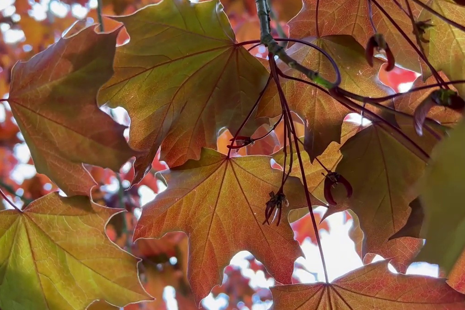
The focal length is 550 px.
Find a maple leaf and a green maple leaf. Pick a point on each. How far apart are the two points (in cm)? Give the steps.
Maple leaf: pixel (369, 292), depth ≈ 31.2 cm
Green maple leaf: pixel (181, 80), depth ≈ 34.3 cm
Difference across the image ≈ 16.6 cm
Depth difference = 34.3 − 31.2 = 3.1 cm
Total distance = √(difference across the image² + depth difference²) = √(16.6² + 3.1²) = 16.9 cm
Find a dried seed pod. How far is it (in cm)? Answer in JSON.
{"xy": [380, 48], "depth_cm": 25.4}
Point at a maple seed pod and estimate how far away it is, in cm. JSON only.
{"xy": [436, 101], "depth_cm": 24.6}
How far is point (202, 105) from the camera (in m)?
0.347
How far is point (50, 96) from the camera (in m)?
0.289
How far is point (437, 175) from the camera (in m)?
0.181
